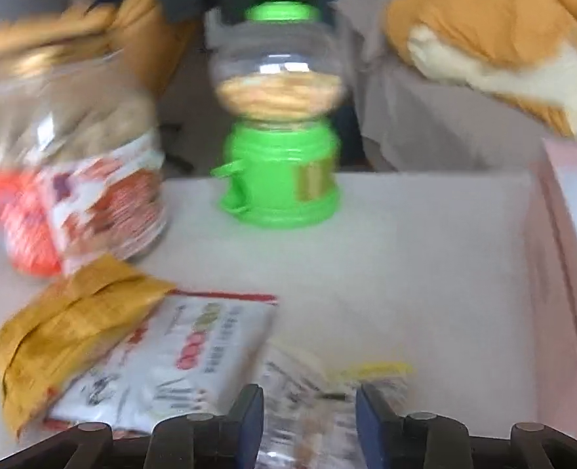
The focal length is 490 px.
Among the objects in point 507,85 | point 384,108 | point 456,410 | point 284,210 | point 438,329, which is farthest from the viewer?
point 384,108

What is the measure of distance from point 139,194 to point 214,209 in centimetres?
7.9

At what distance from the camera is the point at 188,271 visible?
297 millimetres

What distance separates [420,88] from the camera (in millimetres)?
1025

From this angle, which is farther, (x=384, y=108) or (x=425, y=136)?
(x=384, y=108)

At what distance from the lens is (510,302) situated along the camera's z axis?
0.262 m

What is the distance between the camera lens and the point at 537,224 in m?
0.281

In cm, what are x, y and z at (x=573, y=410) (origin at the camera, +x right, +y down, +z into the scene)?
(12.0, 7.2, 17.2)

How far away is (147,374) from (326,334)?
0.093 m

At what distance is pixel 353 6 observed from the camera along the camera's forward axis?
1.351 m

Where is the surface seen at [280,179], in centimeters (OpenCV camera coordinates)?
(-0.5, -3.7, 32.7)

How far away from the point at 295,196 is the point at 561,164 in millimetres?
189

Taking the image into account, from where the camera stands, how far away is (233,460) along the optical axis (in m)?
0.088

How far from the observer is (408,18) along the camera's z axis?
103.7cm

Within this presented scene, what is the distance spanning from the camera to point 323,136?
336 millimetres

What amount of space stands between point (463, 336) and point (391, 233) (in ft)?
0.345

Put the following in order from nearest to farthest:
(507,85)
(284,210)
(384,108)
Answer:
(284,210)
(507,85)
(384,108)

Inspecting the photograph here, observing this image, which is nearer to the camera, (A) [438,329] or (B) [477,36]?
(A) [438,329]

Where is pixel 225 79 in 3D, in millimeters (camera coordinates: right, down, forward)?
(-41, -102, 310)

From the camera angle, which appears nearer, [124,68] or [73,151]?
[73,151]

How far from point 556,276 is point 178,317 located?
0.610ft

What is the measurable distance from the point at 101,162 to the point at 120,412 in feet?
0.466

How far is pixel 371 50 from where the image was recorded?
1.224m
